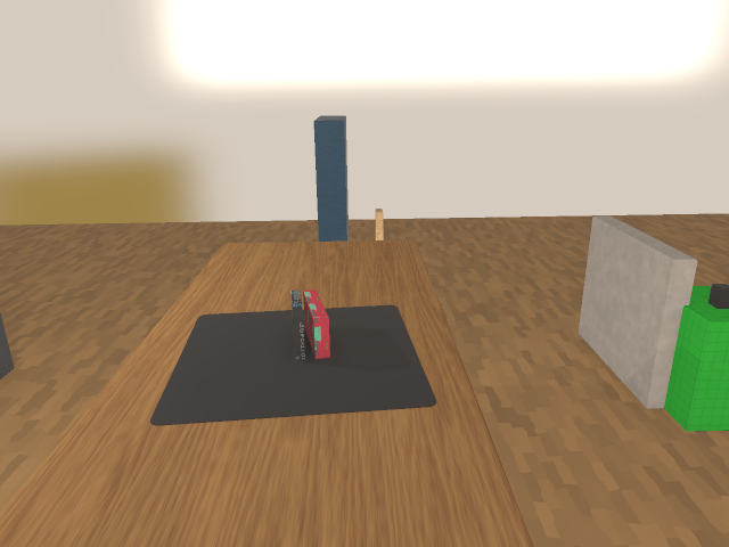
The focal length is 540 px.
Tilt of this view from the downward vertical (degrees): 71
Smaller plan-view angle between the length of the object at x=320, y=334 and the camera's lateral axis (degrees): 76
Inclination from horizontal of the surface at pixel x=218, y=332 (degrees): 0
